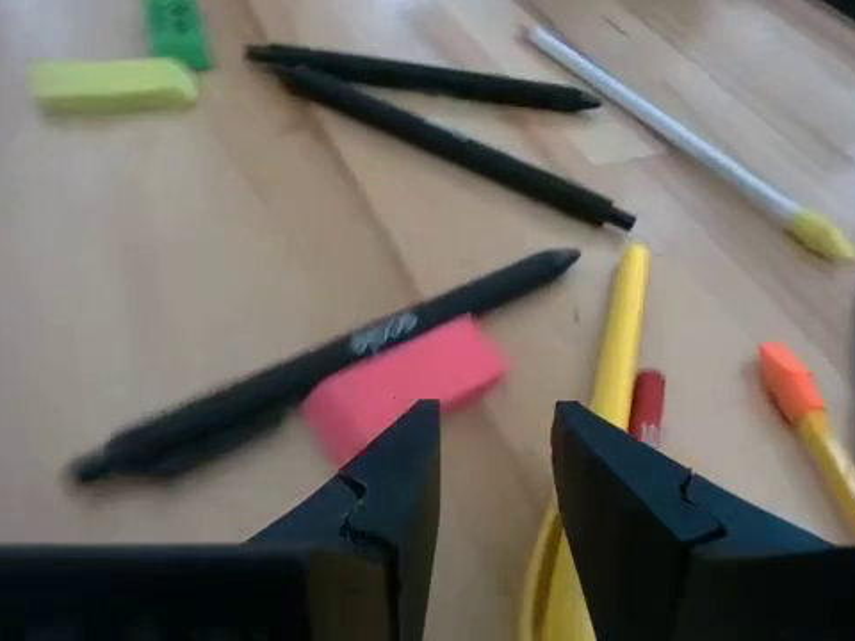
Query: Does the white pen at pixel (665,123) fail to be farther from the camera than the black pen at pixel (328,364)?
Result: no
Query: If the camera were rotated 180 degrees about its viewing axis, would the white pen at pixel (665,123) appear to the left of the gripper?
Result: yes
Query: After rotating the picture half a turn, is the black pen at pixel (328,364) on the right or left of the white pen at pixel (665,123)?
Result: right
